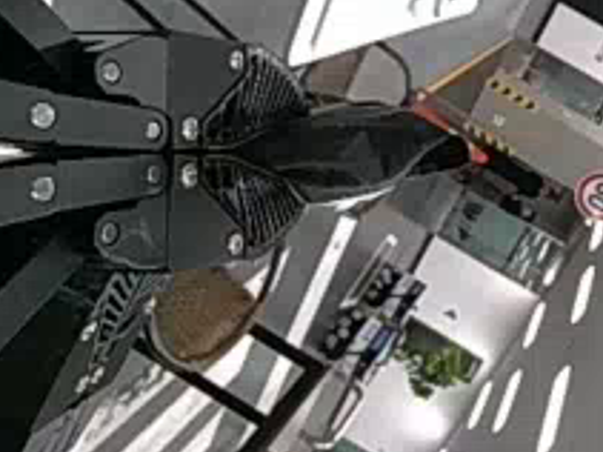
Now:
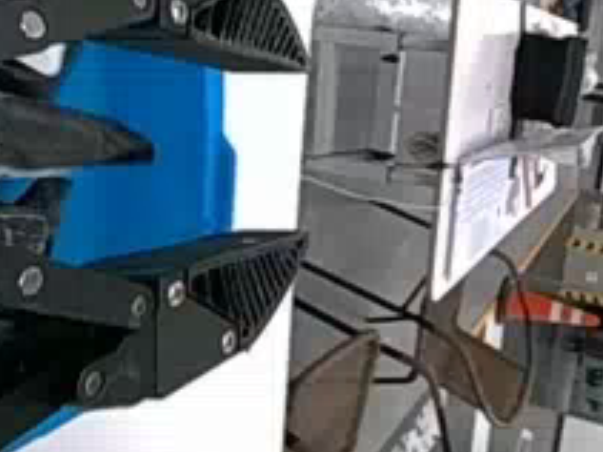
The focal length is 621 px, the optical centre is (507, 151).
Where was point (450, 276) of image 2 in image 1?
[316, 46]
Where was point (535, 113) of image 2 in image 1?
out of view
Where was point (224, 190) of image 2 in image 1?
out of view
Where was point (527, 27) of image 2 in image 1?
out of view
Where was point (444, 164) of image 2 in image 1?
out of view
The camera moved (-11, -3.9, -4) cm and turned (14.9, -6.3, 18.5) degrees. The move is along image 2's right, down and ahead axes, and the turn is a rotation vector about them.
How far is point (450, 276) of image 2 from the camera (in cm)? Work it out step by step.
Same point in image 1: (316, 46)
Lens distortion: small
With the camera's turn undone = (316, 46) rotated by (-14.9, 6.3, -18.5) degrees = (391, 260)
Parallax in x = 391 - 450 = -59 px
Pixels from centre = 391 - 507 = -116 px
Depth = (focal length * move right - pixels from centre * move ahead) / parallax = (621 * (-11) - (-116) * (-4)) / (-59) = (-6831 - 464) / (-59) = -7295 / (-59) = 123.6 cm
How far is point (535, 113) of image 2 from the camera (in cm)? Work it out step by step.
Same point in image 1: out of view, so can't triangulate
Depth ~ 144.7 cm
